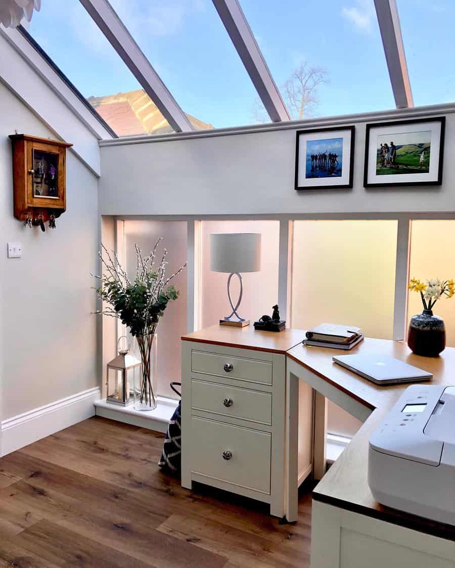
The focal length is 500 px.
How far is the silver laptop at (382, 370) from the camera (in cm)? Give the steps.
Edge pixels: (332, 357), (432, 378)
Actual size ≈ 36.6 cm
Apparent size = sqrt((432 - 332)^2 + (378 - 357)^2) = 102 px
Distance from the camera = focal length * actual size / apparent size = 500 * 36.6 / 102 = 179.4 cm
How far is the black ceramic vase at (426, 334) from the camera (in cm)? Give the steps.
Edge pixels: (426, 311), (426, 356)
Actual size ≈ 19.4 cm
Apparent size = 356 - 311 = 45 px
Distance from the camera = focal length * actual size / apparent size = 500 * 19.4 / 45 = 215.6 cm
